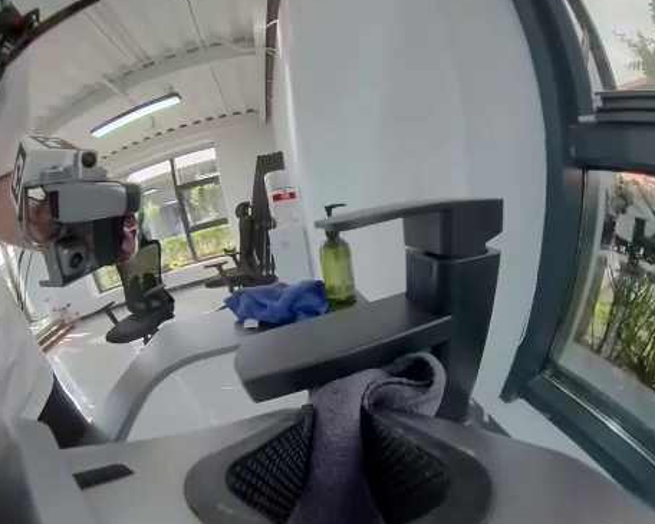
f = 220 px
Which of the two, point (144,273) or point (428,411), is further from the camera?
Point (144,273), it's more distant.
Which of the two, point (283,158) or point (338,503), is further from the camera?
Point (283,158), it's more distant.
Which of the two, point (220,437) or the faucet at (365,338), is further from the camera?
The faucet at (365,338), it's more distant.
Estimate depth: point (359,484). (in mm)
That's 69 millimeters.
Estimate the distance that separates the faucet at (365,338) and point (220,437). (in mm)
73 millimeters or so.
Can you tell how far point (328,330) is from the camera (mm)?
It's roughly 108 millimeters from the lens.
